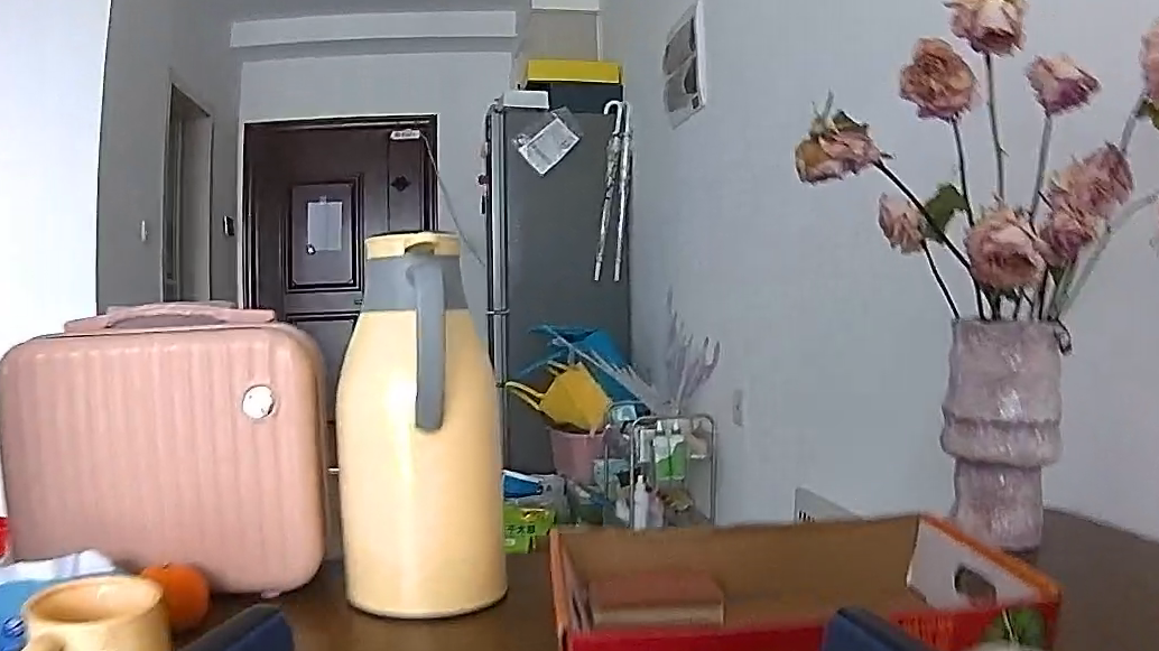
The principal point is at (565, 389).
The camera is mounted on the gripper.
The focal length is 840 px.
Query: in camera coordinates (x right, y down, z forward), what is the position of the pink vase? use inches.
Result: [17.6, -0.7, 30.0]
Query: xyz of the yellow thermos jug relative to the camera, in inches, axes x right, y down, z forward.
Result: [-4.3, 1.8, 25.6]
